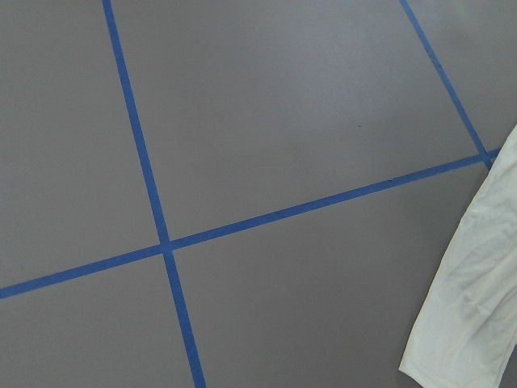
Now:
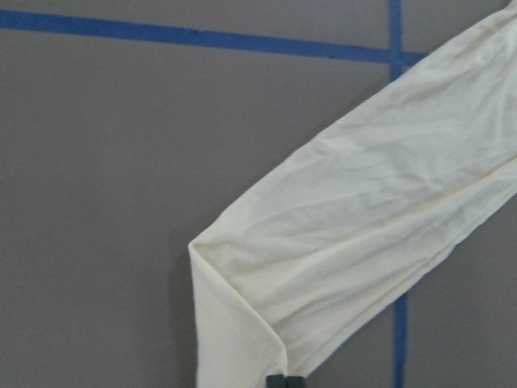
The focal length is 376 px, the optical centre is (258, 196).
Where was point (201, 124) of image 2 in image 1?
[413, 222]
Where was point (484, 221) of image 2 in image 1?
out of view
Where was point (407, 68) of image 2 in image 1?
[493, 159]
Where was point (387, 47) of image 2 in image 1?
[478, 153]
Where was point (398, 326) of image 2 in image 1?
out of view
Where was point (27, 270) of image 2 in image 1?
[372, 315]
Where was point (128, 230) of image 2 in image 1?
[405, 283]
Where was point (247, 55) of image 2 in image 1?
[418, 182]
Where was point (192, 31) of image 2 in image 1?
[391, 181]
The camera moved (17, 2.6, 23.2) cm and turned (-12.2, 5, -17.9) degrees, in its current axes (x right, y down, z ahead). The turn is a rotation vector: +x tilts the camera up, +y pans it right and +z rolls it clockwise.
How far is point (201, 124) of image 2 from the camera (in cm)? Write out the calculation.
In image 1: (413, 222)
Lens distortion: small
Corrected for the turn = (413, 222) rotated by (12.2, -5, 17.9) degrees = (373, 183)
Shift in x = 373 - 201 = 172 px
Pixels from centre = 373 - 258 = 115 px
Depth = (focal length * move right - pixels from centre * move ahead) / shift = (376 * 17 - 115 * 23.2) / 172 = (6392 - 2668) / 172 = 3724 / 172 = 21.7 cm
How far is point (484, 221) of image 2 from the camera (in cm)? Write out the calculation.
In image 1: out of view, so can't triangulate
Depth by eye ≈ 26.5 cm
